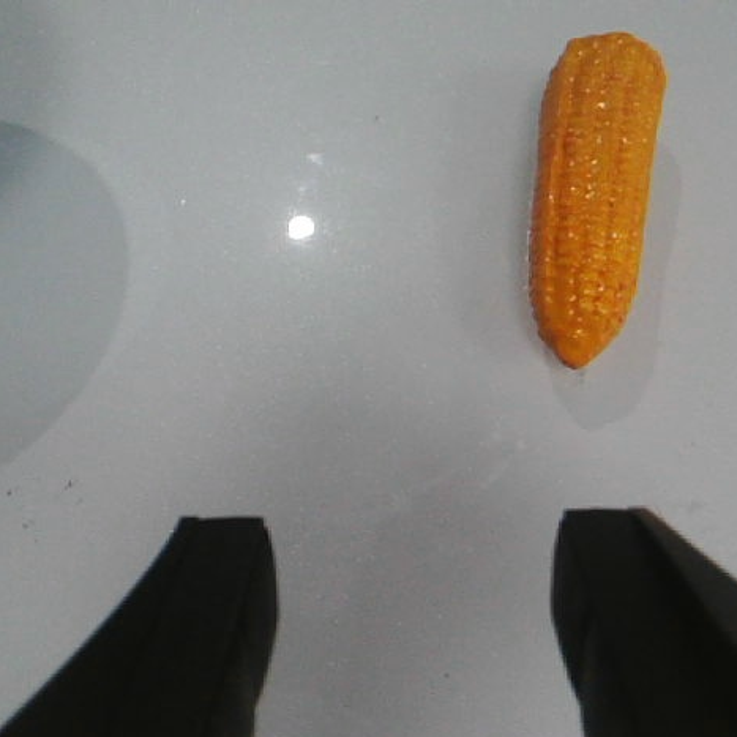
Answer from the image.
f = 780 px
How long is the corn please? Answer in a sentence. Answer: In the real world, the longest dimension of the corn is about 12.9 centimetres.
Tell me the width of the corn in the real world. Answer in a sentence. Answer: The corn has a width of 4.0 centimetres.
Give the depth of the corn relative to the camera. Answer in a sentence. Answer: The corn lies at roughly 29.1 centimetres from the camera.
